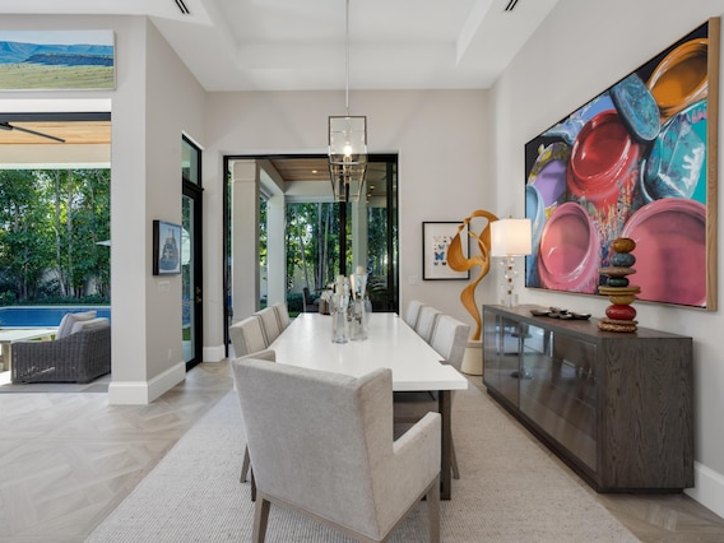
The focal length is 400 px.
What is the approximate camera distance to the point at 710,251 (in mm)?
1886

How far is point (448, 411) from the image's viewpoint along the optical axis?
6.13 ft

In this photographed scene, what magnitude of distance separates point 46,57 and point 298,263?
4.04 metres

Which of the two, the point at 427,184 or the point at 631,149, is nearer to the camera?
the point at 631,149

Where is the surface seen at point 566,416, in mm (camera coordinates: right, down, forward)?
(1200, 849, 2363)

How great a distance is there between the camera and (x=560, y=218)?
3.24m

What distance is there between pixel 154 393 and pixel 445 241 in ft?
11.8

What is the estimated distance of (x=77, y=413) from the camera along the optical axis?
125 inches

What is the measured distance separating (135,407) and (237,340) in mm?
1985

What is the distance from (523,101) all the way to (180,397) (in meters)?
4.37

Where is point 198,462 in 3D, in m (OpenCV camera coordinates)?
(-0.98, 1.14, 2.36)

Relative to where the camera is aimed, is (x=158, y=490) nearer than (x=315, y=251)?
Yes

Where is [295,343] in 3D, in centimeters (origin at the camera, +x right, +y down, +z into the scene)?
(-40, 43, 238)

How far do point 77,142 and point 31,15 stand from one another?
3046 millimetres

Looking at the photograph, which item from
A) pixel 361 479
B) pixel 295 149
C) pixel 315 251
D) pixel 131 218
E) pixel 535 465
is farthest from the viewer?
pixel 315 251

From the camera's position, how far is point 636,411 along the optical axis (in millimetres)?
1964

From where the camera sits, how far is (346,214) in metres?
5.60

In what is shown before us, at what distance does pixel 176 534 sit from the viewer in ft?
5.55

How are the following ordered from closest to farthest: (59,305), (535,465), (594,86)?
(535,465), (594,86), (59,305)

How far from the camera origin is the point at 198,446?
257 cm

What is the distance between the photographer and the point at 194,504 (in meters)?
1.93

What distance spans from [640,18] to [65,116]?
460cm

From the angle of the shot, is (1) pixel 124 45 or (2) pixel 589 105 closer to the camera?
(2) pixel 589 105
